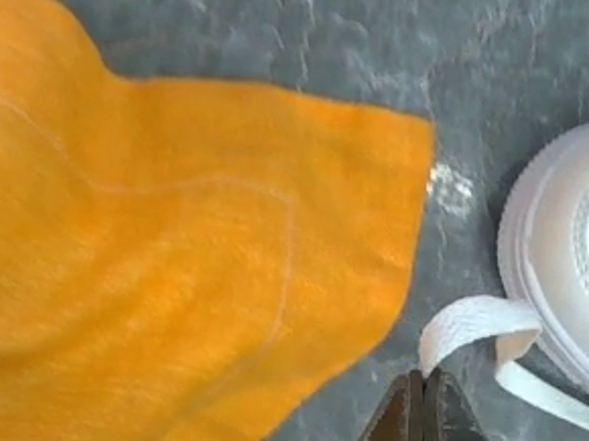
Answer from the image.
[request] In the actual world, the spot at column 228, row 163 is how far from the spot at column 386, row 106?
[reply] Around 61 millimeters.
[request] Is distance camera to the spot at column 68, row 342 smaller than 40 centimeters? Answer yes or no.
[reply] yes
